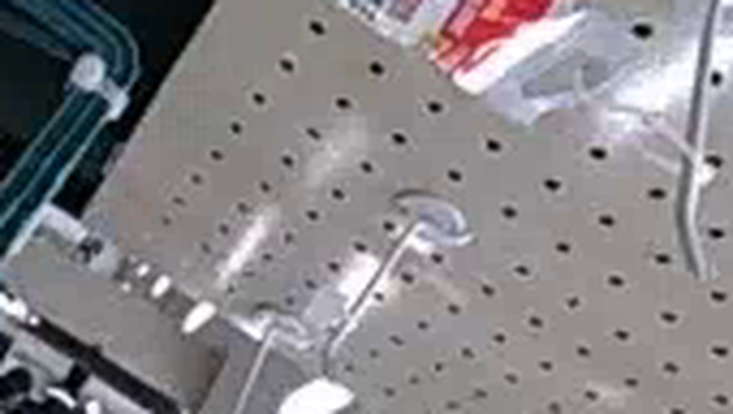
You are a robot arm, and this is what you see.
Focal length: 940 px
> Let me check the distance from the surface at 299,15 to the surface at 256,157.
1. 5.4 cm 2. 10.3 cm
2. 10.3 cm
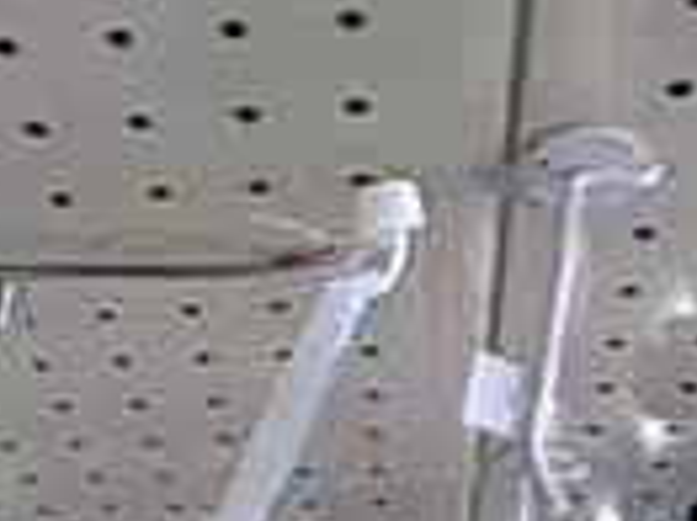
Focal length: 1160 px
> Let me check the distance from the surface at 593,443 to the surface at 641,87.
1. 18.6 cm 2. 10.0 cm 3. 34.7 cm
1. 18.6 cm
